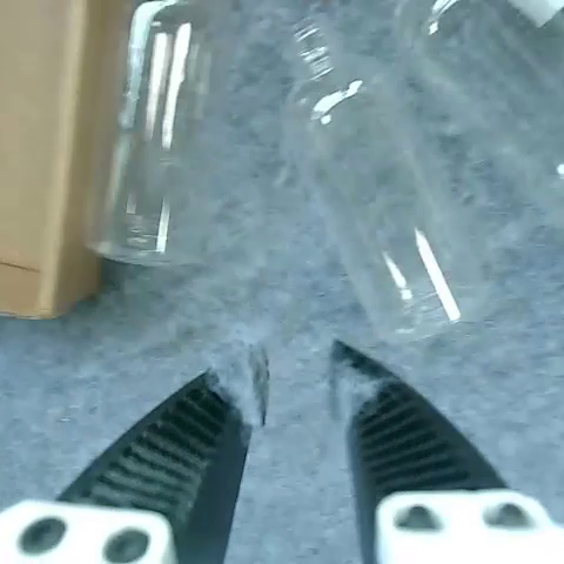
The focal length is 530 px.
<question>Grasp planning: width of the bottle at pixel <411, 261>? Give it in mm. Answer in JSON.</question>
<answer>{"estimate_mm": 43}</answer>
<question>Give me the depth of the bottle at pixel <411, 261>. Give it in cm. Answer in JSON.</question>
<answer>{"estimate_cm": 20.7}</answer>
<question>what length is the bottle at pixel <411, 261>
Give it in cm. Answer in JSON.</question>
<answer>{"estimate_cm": 12.8}</answer>
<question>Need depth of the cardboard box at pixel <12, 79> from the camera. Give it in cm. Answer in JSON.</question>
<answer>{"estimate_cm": 20.9}</answer>
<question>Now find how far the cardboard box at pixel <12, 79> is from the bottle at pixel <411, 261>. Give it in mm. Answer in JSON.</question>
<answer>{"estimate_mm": 172}</answer>
